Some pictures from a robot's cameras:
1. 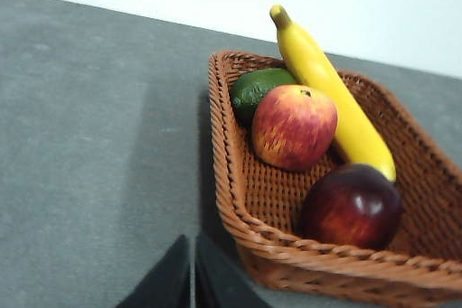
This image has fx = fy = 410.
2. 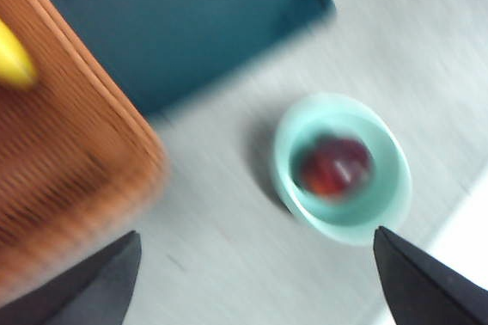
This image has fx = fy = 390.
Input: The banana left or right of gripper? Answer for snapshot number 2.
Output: left
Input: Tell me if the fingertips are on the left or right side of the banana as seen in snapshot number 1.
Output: left
